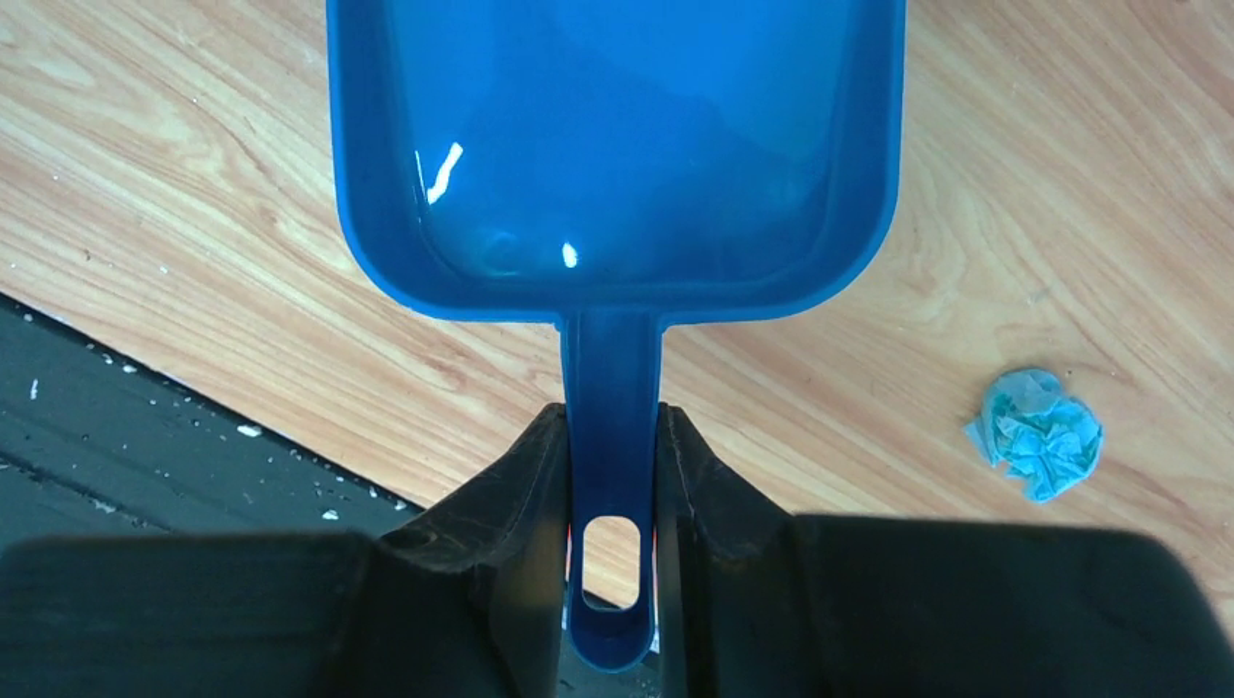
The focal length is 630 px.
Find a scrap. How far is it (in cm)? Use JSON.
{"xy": [1036, 431], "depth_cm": 18.5}
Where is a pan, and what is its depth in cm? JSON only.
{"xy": [613, 147], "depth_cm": 15.2}
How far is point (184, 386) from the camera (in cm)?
21.3
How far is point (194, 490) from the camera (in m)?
0.231
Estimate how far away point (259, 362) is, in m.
0.207
